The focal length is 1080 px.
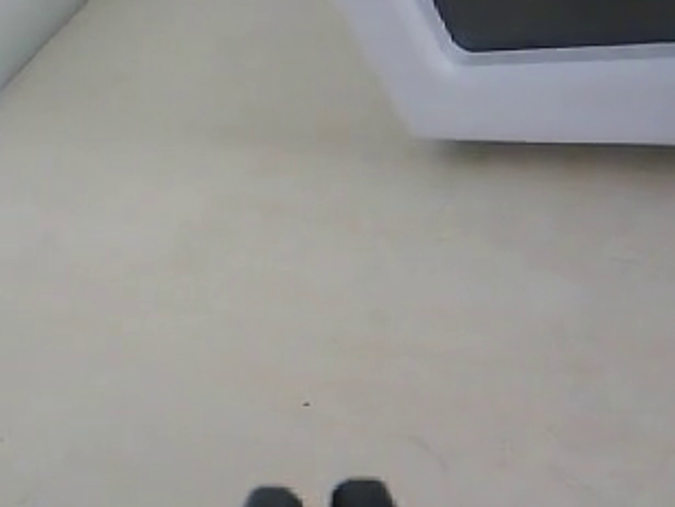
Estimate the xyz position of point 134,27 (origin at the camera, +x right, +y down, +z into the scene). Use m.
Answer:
(-0.203, -0.225, 1.080)

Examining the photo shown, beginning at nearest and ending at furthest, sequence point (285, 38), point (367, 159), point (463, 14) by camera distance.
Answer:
point (463, 14) < point (367, 159) < point (285, 38)

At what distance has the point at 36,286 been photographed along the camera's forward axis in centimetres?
79.5

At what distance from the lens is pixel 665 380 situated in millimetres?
477

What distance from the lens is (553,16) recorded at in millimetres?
540

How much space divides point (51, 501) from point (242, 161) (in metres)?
0.29

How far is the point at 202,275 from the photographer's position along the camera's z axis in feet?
2.31

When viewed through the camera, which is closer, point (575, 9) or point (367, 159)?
point (575, 9)

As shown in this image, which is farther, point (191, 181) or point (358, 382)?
point (191, 181)

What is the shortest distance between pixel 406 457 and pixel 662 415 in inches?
4.70

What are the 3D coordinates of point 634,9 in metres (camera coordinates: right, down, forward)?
(0.137, -0.112, 0.507)

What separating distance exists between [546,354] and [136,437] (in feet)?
0.79

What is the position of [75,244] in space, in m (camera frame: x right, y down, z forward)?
(-0.198, -0.007, 0.814)

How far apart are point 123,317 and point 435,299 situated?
23.3 cm

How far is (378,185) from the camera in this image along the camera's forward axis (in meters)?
0.69

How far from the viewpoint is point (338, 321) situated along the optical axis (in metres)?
0.61

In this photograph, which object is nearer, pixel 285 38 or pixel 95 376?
pixel 95 376

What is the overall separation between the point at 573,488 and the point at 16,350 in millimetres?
431

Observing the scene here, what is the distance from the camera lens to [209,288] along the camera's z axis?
0.69 metres

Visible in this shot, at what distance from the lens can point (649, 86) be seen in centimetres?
53.6

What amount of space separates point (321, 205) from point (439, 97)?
0.384 ft

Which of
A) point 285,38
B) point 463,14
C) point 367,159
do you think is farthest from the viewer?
point 285,38

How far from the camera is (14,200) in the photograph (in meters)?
0.92
